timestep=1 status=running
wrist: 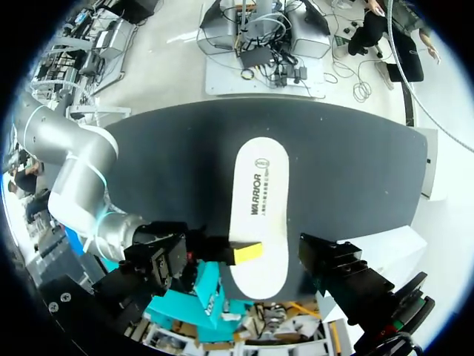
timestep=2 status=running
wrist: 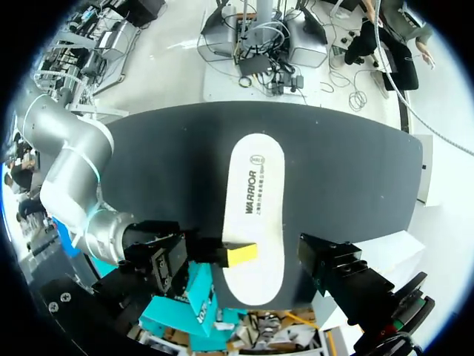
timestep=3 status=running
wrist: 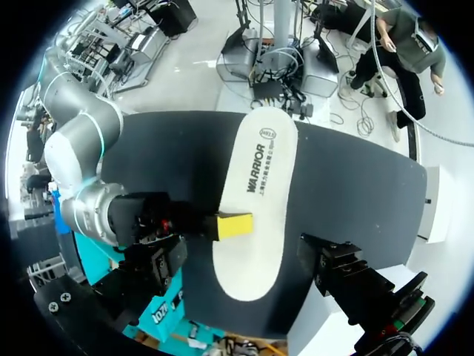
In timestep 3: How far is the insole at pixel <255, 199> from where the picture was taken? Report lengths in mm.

In camera coordinates, the insole at pixel <255, 199> has a depth of 164mm.

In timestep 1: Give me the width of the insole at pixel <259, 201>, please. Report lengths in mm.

The insole at pixel <259, 201> is roughly 70mm across.

